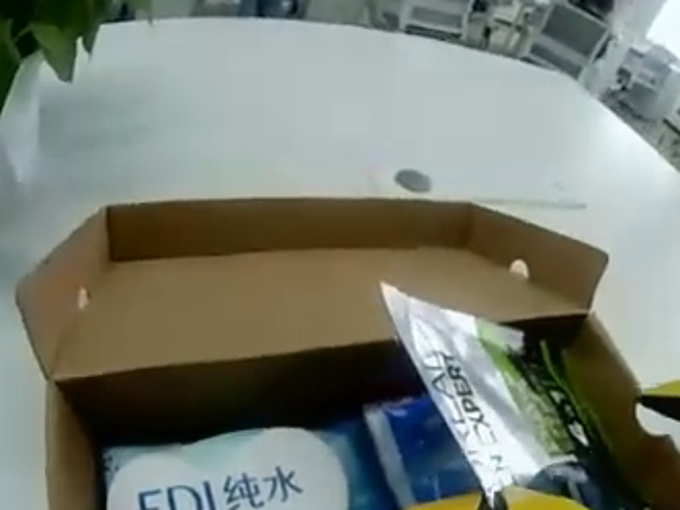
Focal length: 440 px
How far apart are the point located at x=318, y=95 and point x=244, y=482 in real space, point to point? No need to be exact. 0.51 metres
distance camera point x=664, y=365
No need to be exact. 0.32 metres
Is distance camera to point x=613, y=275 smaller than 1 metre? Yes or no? yes
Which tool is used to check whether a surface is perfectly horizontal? A spirit level
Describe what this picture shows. A brown cardboard box sits on a white table with its lid folded back, holding several plastic packages, with green leaves at the upper left and an office-like room behind.
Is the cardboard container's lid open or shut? The lid is open.
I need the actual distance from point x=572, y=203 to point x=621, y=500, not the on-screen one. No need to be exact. 0.42 metres
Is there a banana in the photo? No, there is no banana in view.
